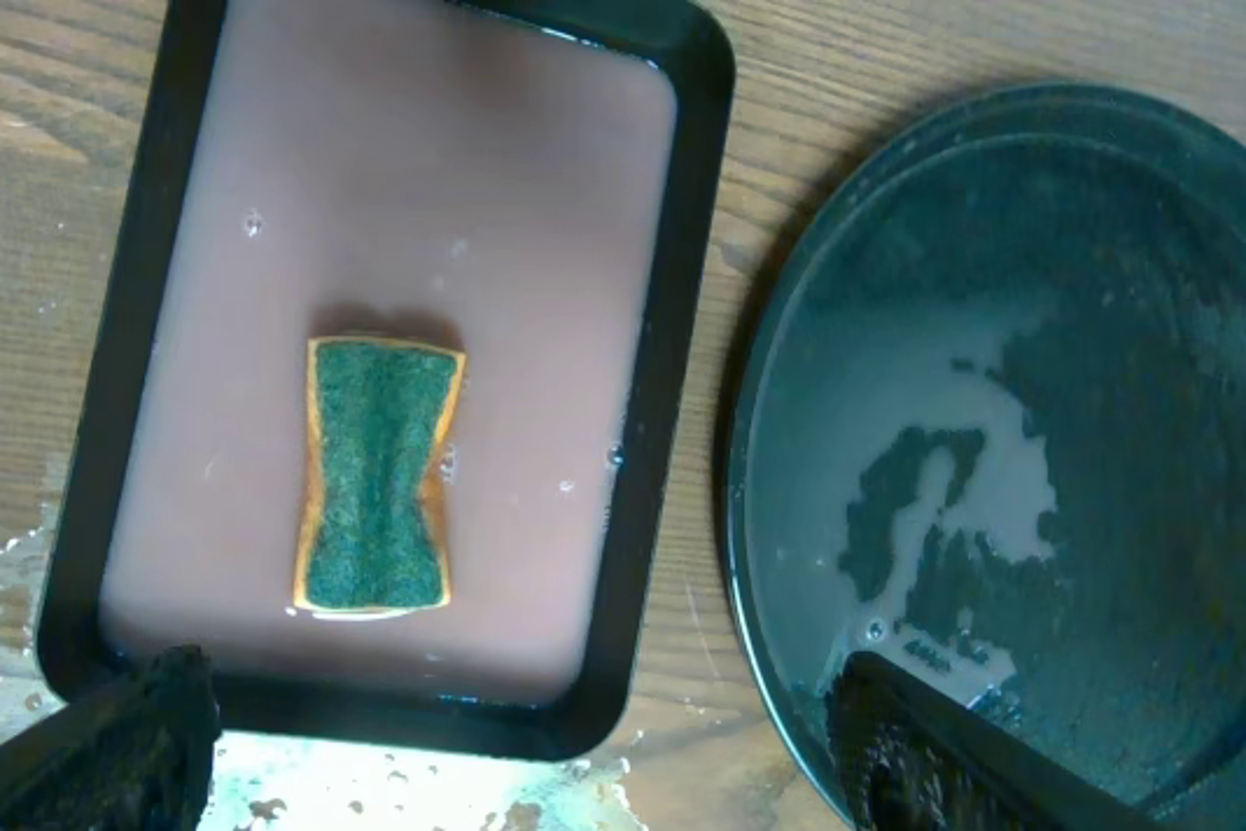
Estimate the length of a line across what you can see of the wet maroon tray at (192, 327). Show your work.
Actual span ≈ 19.8 cm
Edges: (106, 303), (678, 403)
Span in pixels = √((678 − 106)² + (403 − 303)²) = 581 px
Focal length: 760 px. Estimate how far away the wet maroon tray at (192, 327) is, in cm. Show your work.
Depth = focal length × actual span / span in pixels = 760 × 19.8 / 581 = 25.9 cm
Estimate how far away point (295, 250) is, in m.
0.27
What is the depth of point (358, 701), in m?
0.27
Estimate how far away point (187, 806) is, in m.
0.09
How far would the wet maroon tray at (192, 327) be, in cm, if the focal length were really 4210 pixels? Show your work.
Depth = focal length × actual span / span in pixels = 4210 × 19.8 / 581 = 143.5 cm
